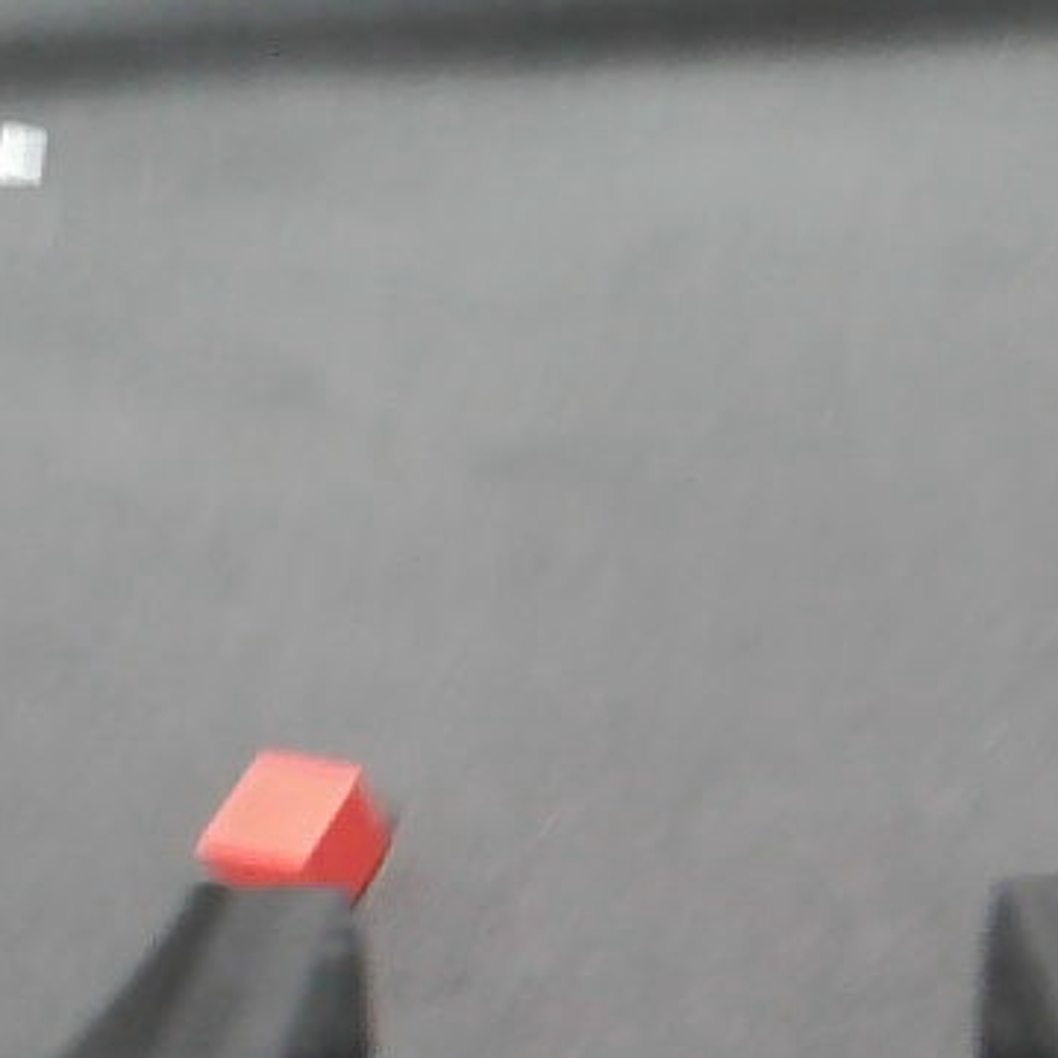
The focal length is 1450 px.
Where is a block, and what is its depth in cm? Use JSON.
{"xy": [295, 821], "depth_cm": 41.9}
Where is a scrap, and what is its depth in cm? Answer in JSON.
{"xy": [19, 154], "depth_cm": 94.9}
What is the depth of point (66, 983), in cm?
42.6
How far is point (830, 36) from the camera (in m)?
0.915
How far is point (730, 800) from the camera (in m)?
0.446
